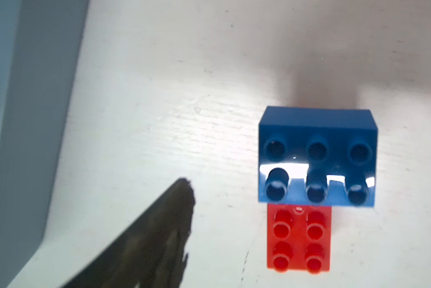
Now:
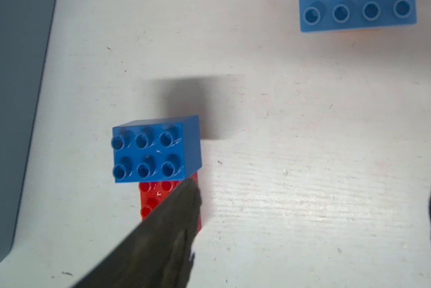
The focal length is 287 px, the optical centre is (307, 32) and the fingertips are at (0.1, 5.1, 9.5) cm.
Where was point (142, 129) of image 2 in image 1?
[322, 133]
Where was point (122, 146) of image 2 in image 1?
[284, 154]
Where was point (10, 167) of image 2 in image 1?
[43, 143]
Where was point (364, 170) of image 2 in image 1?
out of view
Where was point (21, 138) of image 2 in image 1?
[56, 103]
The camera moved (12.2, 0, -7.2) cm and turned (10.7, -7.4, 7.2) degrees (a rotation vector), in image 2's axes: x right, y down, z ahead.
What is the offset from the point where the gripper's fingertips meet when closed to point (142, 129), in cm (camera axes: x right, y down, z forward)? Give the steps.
Same point in image 1: (322, 133)
Lens distortion: small
Without the rotation = (322, 133) rotated by (-10.7, 7.4, -7.2) degrees = (380, 195)
Parallax in x = 380 - 142 = 238 px
Pixels from centre = 380 - 307 = 73 px
Depth = (focal length * move right - pixels from centre * move ahead) / parallax = (287 * 12.2 - 73 * (-7.2)) / 238 = (3501.4 - (-525.6)) / 238 = 4027 / 238 = 16.9 cm
Right of the camera: about -9.8 cm
Down from the camera: about 5.3 cm
Offset = (right, down, depth) - fingertips = (-9.8, 5.3, 16.9) - (0.1, 5.1, 9.5) = (-9.9, 0.2, 7.4) cm
Would closing now pinch that exact spot? no
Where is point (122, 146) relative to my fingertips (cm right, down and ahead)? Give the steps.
Same point in image 1: (284, 154)
Lens distortion: small
Without the rotation = (284, 154) rotated by (-10.7, 7.4, -7.2) degrees = (341, 224)
Parallax in x = 341 - 122 = 219 px
Pixels from centre = 341 - 307 = 34 px
Depth = (focal length * move right - pixels from centre * move ahead) / parallax = (287 * 12.2 - 34 * (-7.2)) / 219 = (3501.4 - (-244.8)) / 219 = 3746.2 / 219 = 17.1 cm
Right of the camera: about -11.0 cm
Down from the camera: about 6.4 cm
Offset = (right, down, depth) - fingertips = (-11.0, 6.4, 17.1) - (0.1, 5.1, 9.5) = (-11.1, 1.3, 7.6) cm
Would closing now pinch that exact spot? no
